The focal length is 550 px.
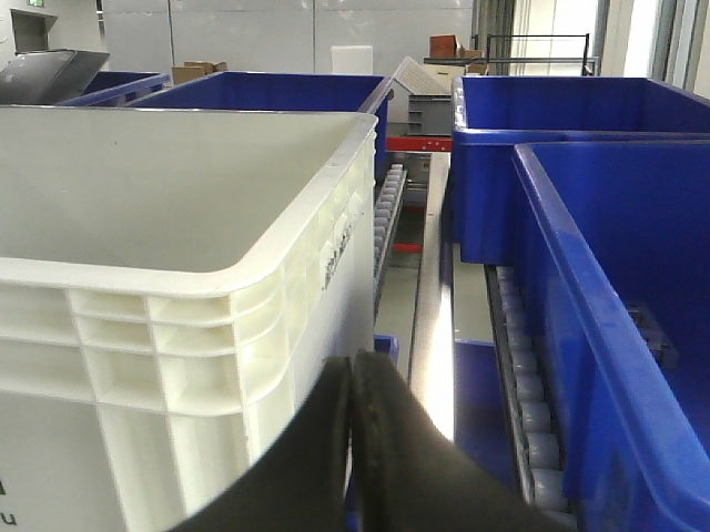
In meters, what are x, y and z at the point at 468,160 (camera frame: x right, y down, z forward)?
(0.134, -0.107, 0.650)

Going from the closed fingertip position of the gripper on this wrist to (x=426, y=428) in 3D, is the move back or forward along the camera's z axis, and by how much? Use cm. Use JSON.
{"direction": "back", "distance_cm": 3.2}

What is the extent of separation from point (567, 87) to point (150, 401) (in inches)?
41.01

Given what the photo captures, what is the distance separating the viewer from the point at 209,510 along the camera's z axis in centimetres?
6.7

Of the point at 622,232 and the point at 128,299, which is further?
the point at 622,232

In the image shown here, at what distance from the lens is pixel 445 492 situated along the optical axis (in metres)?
0.07

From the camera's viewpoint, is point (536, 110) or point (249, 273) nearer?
point (249, 273)

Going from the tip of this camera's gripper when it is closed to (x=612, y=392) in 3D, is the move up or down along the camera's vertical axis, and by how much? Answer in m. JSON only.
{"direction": "down", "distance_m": 0.029}

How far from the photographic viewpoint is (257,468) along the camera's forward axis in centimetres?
7.7

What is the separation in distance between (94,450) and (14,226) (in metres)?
0.39

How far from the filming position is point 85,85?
1067mm

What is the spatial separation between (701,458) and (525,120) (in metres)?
0.98

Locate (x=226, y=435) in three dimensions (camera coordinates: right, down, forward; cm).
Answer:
(-4.9, 7.0, 21.0)

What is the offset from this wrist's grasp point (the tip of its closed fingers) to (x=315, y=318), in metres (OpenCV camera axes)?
(-0.020, 0.004, 0.150)

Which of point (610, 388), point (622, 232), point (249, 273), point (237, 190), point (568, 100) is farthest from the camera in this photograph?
point (568, 100)

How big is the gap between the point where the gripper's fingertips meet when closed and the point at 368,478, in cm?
4.6

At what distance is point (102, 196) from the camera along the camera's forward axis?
498mm

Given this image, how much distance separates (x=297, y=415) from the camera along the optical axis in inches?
3.67

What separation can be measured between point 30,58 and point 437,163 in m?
0.85

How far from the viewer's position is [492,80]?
1.07 m

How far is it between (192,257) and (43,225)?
149 mm

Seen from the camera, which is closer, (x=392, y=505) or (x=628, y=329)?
(x=392, y=505)

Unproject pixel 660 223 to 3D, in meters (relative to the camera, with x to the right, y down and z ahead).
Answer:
(0.330, -0.029, 0.598)

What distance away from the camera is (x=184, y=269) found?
510 mm

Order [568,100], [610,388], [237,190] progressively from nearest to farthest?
[610,388] < [237,190] < [568,100]

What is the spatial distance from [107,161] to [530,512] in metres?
0.49

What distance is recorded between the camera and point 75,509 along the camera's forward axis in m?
0.24
